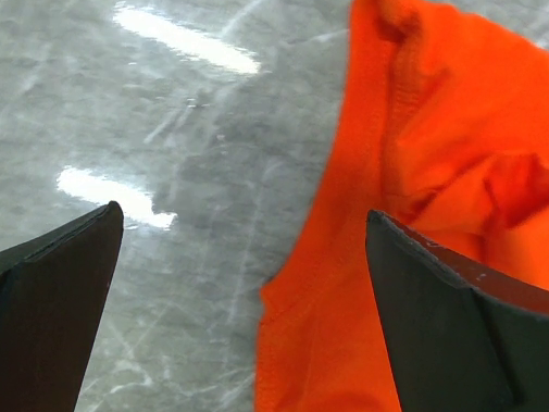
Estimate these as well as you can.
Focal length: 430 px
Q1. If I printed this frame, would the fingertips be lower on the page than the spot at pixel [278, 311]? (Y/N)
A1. N.

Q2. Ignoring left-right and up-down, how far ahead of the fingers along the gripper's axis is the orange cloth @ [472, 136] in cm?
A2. 7.3

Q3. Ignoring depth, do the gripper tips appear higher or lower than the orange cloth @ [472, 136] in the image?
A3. Lower.

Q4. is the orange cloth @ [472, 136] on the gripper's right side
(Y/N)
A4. Y.

